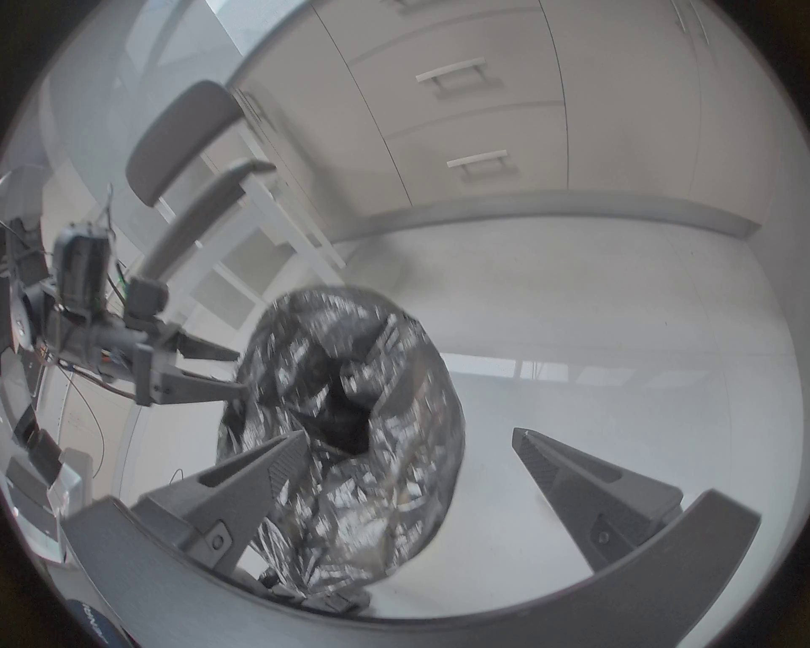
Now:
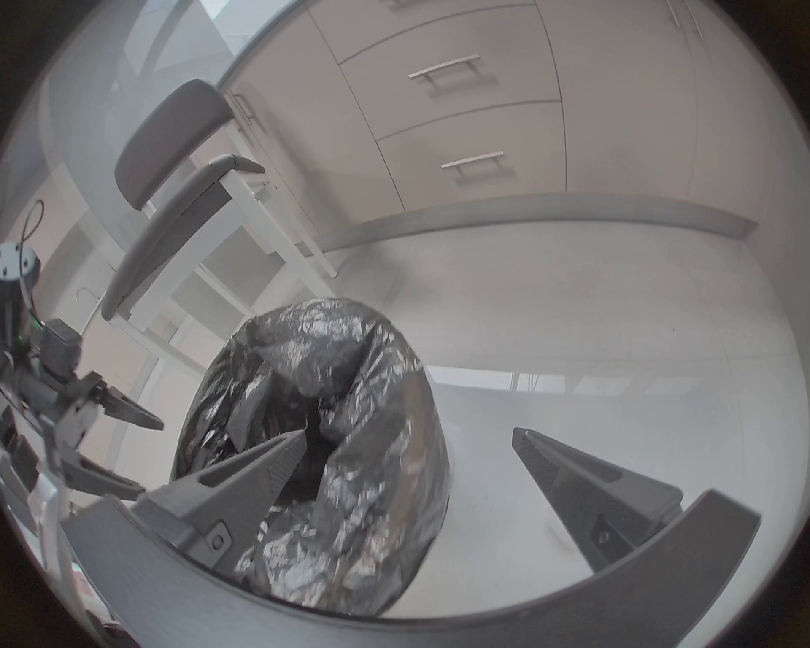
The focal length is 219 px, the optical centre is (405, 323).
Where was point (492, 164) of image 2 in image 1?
[497, 162]
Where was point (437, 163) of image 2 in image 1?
[443, 160]
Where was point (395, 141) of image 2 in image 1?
[402, 139]
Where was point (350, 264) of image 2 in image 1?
[358, 254]
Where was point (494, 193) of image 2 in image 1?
[498, 189]
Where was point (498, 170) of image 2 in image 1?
[502, 167]
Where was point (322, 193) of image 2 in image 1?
[331, 187]
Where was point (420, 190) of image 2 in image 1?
[427, 186]
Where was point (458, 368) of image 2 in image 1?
[461, 355]
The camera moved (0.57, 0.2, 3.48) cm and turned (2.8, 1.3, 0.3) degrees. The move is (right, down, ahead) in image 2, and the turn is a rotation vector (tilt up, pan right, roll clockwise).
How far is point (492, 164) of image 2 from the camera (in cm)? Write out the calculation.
Same point in image 1: (497, 162)
Lens distortion: too large to triangulate
Depth by eye ≈ 44.0 cm
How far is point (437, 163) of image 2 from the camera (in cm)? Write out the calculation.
Same point in image 1: (443, 160)
Lens distortion: too large to triangulate
Depth by eye ≈ 48.1 cm
